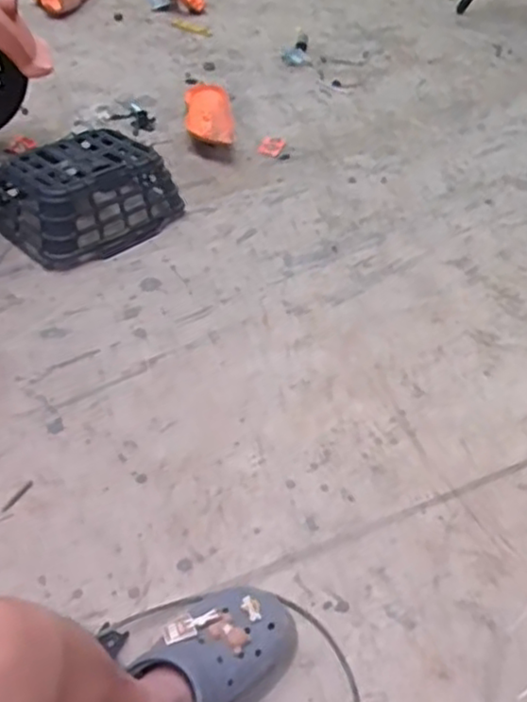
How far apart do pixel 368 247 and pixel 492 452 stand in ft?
1.604

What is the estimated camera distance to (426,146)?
162.6 centimetres

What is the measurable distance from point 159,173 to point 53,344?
1.272ft

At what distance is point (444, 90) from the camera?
1852 millimetres

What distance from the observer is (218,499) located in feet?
3.055

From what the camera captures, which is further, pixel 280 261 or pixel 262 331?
pixel 280 261

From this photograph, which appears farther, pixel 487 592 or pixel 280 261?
pixel 280 261

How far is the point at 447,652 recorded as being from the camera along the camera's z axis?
2.699 feet

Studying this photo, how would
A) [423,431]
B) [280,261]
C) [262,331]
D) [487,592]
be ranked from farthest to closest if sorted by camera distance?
[280,261]
[262,331]
[423,431]
[487,592]

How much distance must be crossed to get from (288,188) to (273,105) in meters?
0.348

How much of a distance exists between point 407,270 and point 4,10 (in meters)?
0.838

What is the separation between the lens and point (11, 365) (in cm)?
104.3

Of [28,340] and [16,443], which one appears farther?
[28,340]

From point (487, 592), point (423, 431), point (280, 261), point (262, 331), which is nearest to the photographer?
point (487, 592)

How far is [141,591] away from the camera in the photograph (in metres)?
0.839

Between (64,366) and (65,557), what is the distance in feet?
0.994

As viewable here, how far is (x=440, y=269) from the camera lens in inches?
52.02

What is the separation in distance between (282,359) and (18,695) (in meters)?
0.780

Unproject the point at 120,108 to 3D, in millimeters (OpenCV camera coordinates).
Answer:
(-316, -537, 1507)

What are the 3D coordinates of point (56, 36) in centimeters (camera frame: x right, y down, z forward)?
(-51.3, -77.7, 167.5)

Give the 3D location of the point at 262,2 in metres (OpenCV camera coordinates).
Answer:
(-0.005, -1.061, 2.042)

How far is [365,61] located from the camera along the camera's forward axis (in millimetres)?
1909

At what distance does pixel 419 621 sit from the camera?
0.847 m
